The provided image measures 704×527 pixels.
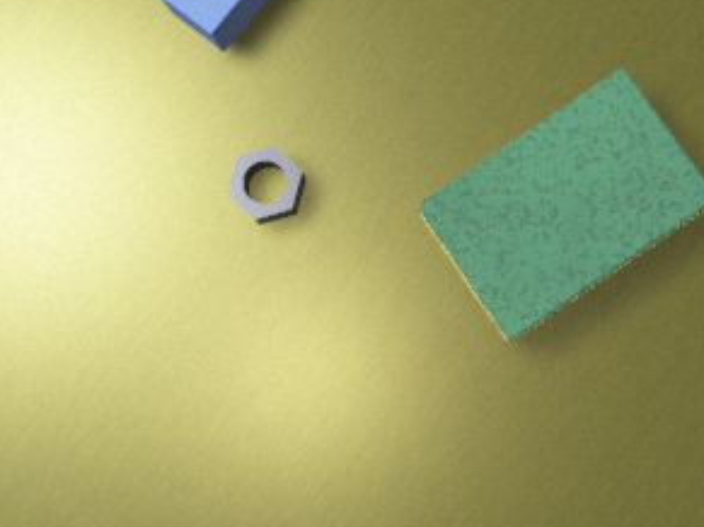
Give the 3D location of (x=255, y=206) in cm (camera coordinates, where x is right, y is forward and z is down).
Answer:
(-3.6, 50.6, -2.2)

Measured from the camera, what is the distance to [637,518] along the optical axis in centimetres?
49.2

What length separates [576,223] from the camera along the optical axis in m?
0.482

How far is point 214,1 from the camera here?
50.4 centimetres

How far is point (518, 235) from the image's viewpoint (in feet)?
1.588

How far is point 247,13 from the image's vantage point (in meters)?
0.521

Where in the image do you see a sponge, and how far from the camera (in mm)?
(567, 204), 484 mm

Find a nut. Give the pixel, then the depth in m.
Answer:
(245, 175), 0.510 m

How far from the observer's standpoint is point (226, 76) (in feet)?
1.730

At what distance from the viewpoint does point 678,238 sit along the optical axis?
0.502m

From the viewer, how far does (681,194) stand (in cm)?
48.0
